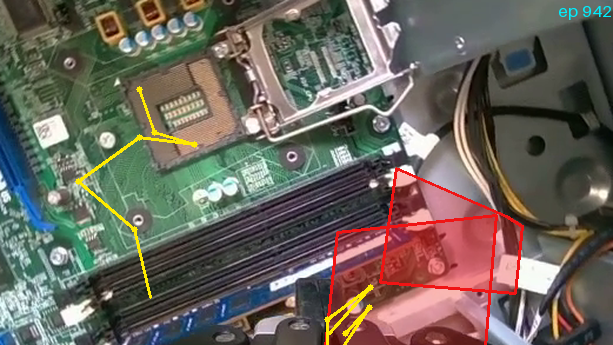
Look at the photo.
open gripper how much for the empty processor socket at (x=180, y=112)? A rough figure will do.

39 mm

